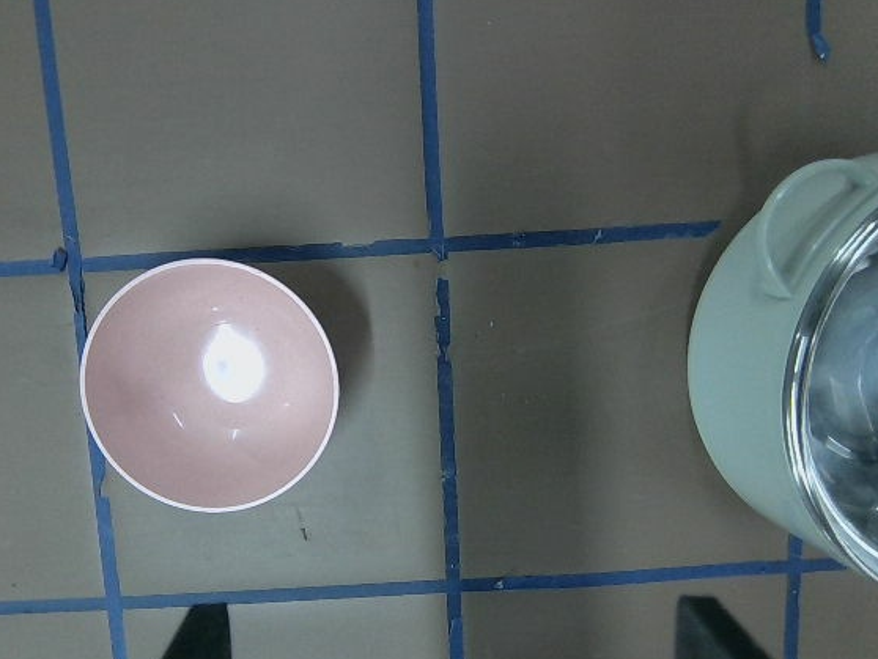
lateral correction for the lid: Right
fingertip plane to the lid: 0.292 m
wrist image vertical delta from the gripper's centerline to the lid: Up by 0.026 m
